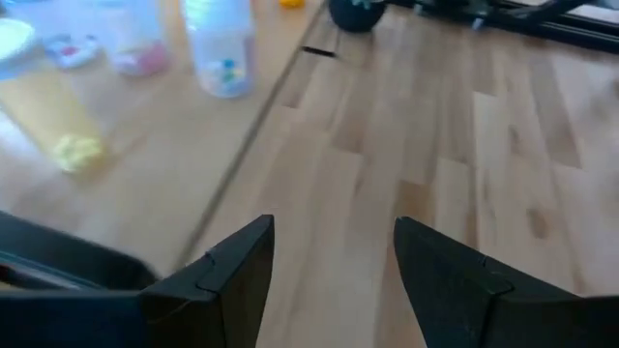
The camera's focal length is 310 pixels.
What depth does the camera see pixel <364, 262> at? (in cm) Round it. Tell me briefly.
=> Roughly 29 centimetres from the viewpoint.
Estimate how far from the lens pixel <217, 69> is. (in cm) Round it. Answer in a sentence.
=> Pixel <217, 69> sits about 17 centimetres away.
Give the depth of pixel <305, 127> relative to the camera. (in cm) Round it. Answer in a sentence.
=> Pixel <305, 127> sits about 38 centimetres away.
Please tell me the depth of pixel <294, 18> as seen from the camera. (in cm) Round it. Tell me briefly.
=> Maybe 24 centimetres.
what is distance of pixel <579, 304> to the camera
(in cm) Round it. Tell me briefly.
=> Somewhere near 4 centimetres.
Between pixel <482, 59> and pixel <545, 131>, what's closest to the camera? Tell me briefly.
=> Going with pixel <545, 131>.
